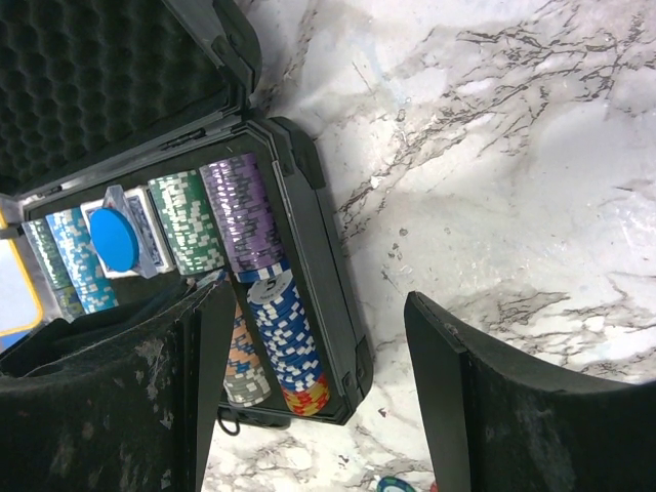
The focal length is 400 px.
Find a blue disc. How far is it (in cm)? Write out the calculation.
Location: (113, 233)
Edges: (104, 208), (125, 271)
Size in the image = √((125 - 104)² + (271 - 208)²) = 66 px
Real size ≈ 4.8 cm
Depth = focal length · real size / size in the image = 400 · 4.8 / 66 = 29.1 cm
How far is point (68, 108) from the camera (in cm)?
28.9
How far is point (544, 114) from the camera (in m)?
0.203
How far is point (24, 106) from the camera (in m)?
0.300
